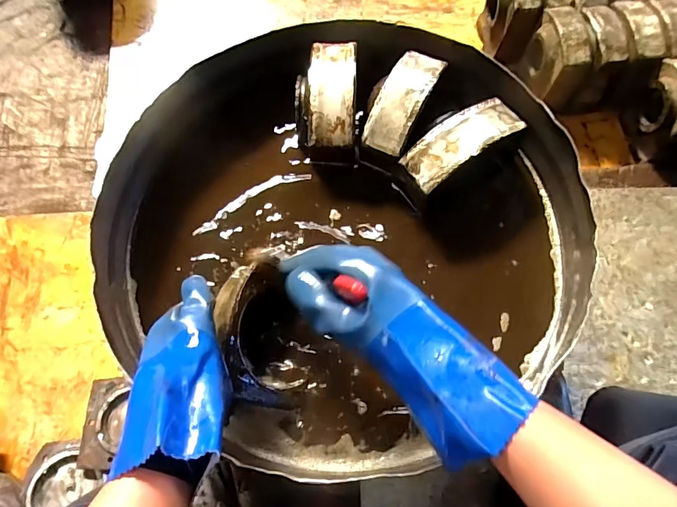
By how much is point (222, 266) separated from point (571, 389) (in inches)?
24.85

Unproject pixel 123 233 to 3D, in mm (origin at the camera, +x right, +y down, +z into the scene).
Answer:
(-279, -26, 570)

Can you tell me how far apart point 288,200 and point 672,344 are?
2.457 feet

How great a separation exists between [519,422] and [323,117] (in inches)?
16.75

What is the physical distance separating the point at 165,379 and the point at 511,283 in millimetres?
422

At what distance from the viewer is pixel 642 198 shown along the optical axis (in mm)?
895

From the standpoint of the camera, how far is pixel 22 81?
44.51 inches

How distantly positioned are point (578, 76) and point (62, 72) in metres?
1.245

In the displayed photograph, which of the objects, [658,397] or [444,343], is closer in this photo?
[444,343]

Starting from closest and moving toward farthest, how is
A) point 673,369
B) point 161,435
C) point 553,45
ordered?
point 161,435, point 673,369, point 553,45

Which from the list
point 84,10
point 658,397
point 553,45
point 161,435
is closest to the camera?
point 161,435

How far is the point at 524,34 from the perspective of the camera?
1.022 metres

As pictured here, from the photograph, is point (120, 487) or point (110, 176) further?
point (110, 176)

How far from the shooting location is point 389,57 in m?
0.627

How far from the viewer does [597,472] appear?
27.5 centimetres

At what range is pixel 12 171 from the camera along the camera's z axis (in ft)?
3.434

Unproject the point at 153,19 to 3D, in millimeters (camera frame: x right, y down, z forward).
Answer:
(-507, -643, 1205)

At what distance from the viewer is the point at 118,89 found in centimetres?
110.8

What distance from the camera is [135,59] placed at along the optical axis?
115.3 cm

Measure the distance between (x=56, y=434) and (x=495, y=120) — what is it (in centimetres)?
91.9

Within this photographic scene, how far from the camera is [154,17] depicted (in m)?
1.210

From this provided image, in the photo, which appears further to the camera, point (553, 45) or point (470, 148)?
point (553, 45)

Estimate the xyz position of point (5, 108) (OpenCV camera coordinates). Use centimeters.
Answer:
(-84.3, -36.9, 111.1)
